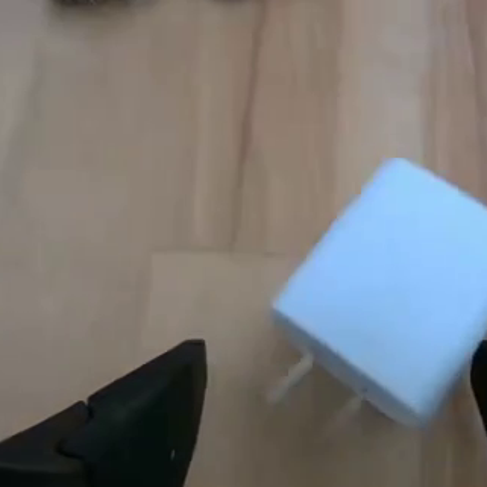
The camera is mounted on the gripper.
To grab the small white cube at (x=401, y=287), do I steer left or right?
right

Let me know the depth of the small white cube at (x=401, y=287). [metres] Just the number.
0.100

